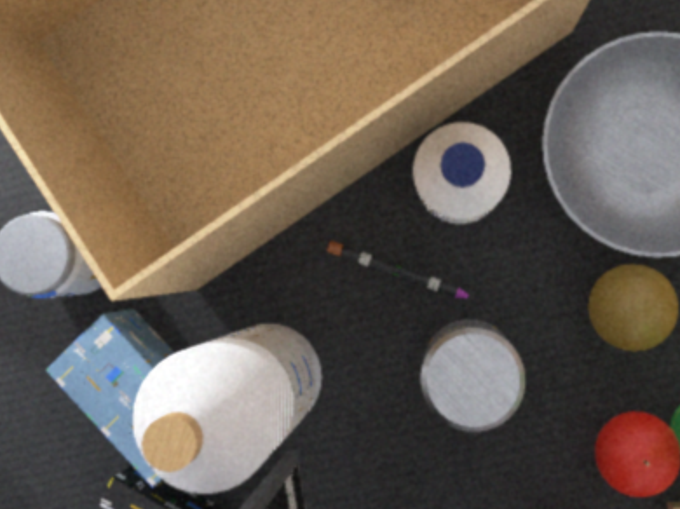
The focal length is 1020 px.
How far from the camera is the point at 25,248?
2.520 ft

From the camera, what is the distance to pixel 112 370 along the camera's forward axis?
79.0 cm

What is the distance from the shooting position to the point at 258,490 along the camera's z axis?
2.135 ft

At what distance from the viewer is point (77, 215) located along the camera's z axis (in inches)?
26.54

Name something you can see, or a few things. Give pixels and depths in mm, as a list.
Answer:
- bottle (225,407): 591 mm
- ball (633,307): 763 mm

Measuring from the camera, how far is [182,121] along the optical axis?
2.837ft

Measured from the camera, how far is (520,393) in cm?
73.1

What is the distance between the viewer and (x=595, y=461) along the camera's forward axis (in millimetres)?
831
